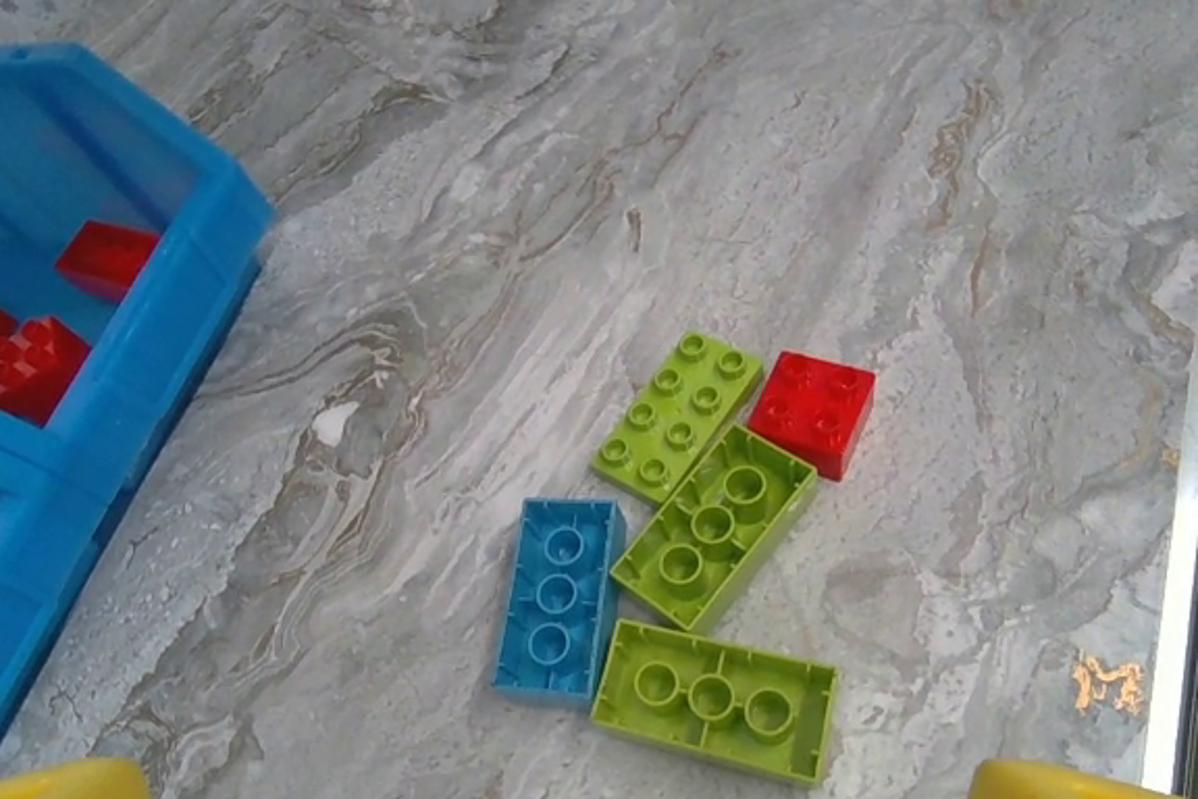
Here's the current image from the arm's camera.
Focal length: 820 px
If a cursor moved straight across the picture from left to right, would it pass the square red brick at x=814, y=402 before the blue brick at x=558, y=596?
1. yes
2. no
2.
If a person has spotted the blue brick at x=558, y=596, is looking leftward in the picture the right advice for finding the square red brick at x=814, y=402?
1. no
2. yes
1.
